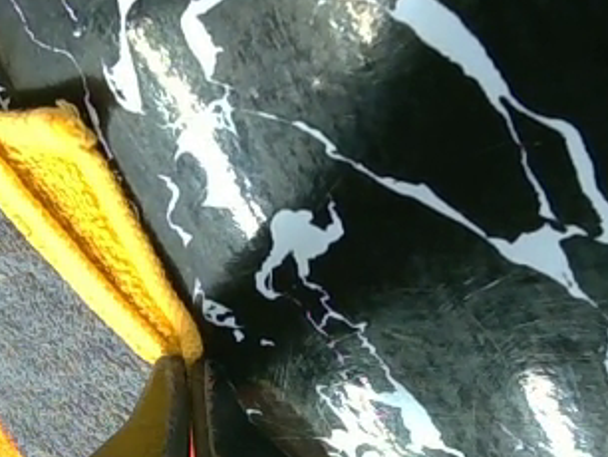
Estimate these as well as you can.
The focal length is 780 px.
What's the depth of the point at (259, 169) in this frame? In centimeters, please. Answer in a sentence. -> Along the camera's viewing axis, the point at (259, 169) is 11.4 cm out.
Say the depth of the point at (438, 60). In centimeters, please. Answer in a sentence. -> The depth of the point at (438, 60) is 9.5 cm.
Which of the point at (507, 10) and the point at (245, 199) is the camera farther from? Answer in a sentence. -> Out of the point at (507, 10) and the point at (245, 199), the one further from the camera is the point at (245, 199).
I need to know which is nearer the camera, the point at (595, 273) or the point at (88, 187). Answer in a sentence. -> Of the two, the point at (595, 273) and the point at (88, 187), the one nearest the camera is the point at (595, 273).
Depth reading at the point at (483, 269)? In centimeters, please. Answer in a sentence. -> The distance between the lens and the point at (483, 269) is 11.0 cm.
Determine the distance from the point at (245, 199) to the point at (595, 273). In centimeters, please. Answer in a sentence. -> The point at (245, 199) and the point at (595, 273) sit about 4.9 cm from each other.
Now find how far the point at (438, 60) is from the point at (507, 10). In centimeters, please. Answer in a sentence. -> From the point at (507, 10) to the point at (438, 60) it is 1.0 cm.
